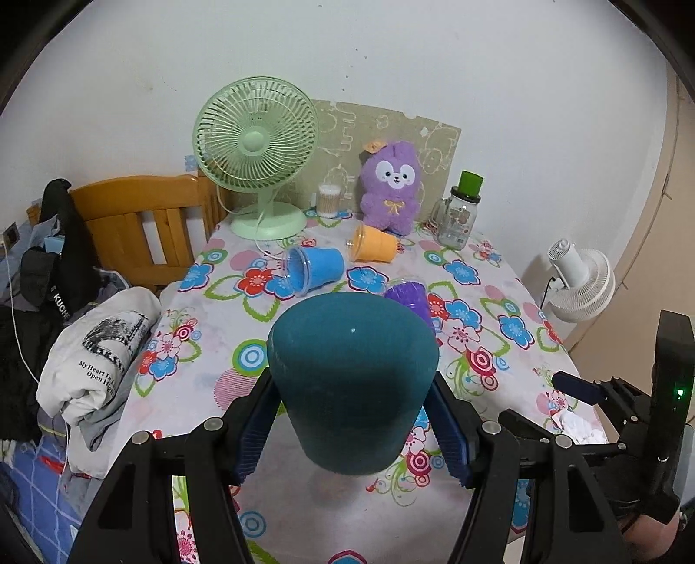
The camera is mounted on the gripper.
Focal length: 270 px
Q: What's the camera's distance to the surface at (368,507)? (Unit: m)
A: 0.202 m
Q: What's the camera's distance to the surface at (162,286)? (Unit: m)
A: 0.713 m
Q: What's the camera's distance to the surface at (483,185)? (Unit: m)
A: 0.638 m
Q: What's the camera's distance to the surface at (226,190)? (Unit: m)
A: 0.572 m
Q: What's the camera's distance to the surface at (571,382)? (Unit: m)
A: 0.172 m
